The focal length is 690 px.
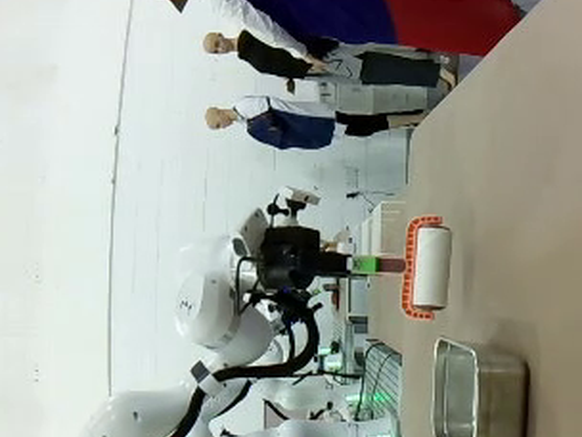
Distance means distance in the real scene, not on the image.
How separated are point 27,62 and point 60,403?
2347 millimetres

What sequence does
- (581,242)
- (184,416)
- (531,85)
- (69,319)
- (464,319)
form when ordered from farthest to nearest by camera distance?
(69,319) → (184,416) → (464,319) → (531,85) → (581,242)

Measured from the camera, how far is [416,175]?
1.245 m

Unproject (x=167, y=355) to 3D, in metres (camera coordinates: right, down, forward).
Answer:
(-0.838, 0.899, 4.543)

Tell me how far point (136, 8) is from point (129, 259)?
5.891 feet

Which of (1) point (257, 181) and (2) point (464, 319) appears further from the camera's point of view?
(1) point (257, 181)

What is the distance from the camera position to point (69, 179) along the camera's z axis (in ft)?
14.963

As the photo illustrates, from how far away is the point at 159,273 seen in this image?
15.083ft

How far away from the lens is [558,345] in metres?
0.573

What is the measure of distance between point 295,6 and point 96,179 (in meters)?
2.606

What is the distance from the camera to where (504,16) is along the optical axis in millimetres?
2442

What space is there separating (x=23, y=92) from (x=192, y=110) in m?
1.208

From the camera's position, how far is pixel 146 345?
4510mm

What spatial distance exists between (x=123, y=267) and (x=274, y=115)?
1412mm

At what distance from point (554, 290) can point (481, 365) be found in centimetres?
9.9

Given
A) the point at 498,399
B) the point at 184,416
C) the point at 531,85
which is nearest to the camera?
the point at 498,399

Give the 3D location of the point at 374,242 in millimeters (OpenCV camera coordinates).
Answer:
(299, 85, 2488)

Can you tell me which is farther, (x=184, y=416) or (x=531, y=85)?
(x=184, y=416)

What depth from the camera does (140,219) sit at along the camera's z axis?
4609 mm

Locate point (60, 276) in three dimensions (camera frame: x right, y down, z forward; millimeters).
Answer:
(-1544, 361, 4456)

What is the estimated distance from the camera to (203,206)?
15.439ft

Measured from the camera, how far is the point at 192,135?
4752 millimetres
